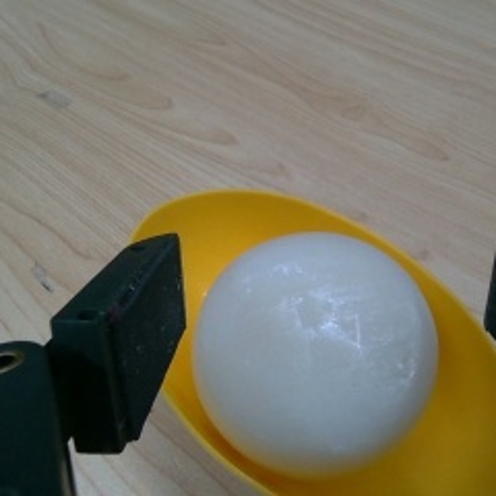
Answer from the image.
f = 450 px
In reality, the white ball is 0.063 meters wide.
